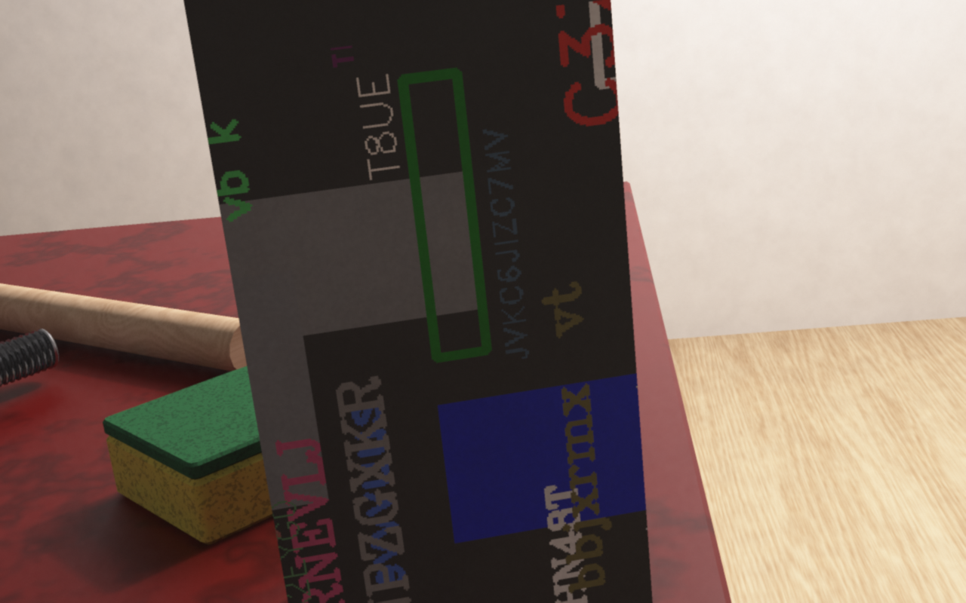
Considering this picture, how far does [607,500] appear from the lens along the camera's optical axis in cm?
19.9

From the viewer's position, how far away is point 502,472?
194mm

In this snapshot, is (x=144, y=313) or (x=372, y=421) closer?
(x=372, y=421)

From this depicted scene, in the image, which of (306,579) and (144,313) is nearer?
(306,579)

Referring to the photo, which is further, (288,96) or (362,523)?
(362,523)

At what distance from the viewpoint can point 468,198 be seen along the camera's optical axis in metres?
0.180

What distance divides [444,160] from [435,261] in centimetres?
1.5

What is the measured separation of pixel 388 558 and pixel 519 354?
0.129 ft

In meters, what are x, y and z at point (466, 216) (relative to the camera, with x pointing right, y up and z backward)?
(-0.003, 0.013, -0.181)

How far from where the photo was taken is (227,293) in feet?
2.278

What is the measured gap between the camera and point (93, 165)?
9.103 ft

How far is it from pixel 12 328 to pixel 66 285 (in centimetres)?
10.1

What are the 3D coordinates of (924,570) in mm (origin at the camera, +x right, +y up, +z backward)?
(646, -395, -1795)

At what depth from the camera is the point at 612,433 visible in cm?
19.5

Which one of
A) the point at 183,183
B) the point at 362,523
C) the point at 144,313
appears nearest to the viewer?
the point at 362,523

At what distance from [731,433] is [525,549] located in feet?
7.122

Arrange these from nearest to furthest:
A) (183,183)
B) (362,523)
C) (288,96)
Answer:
(288,96) → (362,523) → (183,183)

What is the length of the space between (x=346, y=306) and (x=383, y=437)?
2.2 centimetres

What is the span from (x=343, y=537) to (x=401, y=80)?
7.2 centimetres

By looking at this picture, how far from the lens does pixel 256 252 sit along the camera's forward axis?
0.582 feet

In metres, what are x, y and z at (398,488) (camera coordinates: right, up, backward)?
(-0.013, -0.029, -0.192)

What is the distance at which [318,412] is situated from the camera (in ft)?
0.610

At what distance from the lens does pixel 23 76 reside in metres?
2.720
